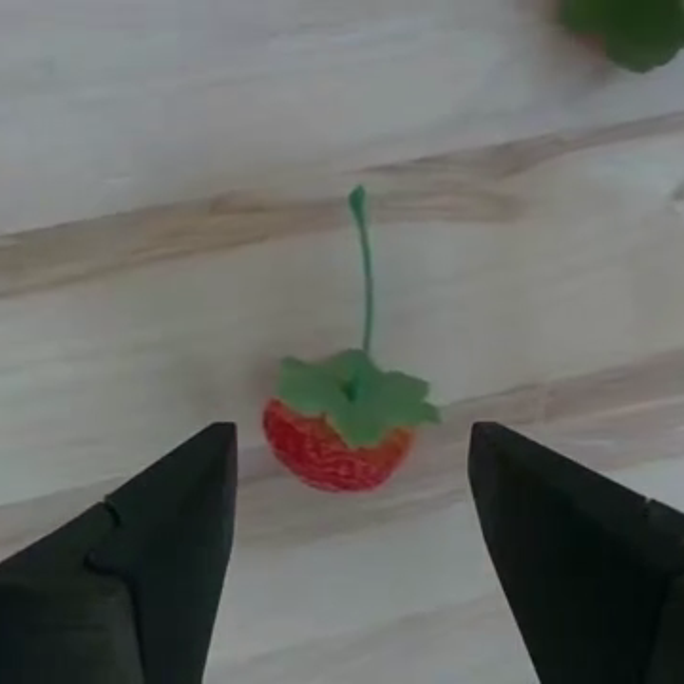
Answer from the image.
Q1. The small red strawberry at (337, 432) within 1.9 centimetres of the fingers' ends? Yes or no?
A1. Yes

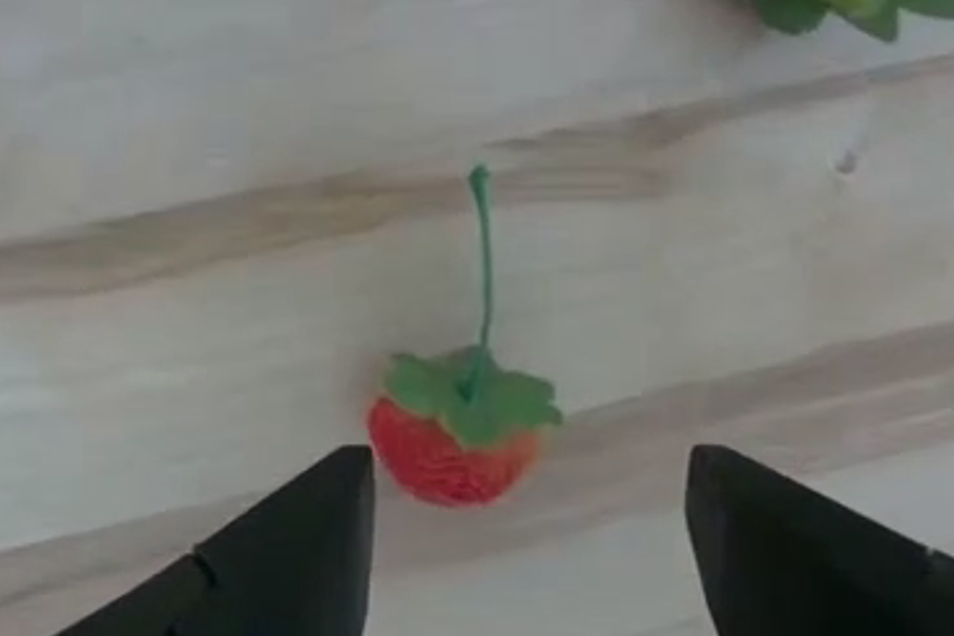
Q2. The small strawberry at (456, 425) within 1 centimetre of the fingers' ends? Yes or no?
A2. No

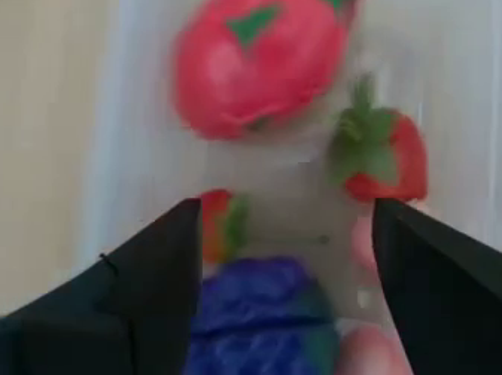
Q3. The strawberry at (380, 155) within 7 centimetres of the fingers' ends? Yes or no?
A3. Yes

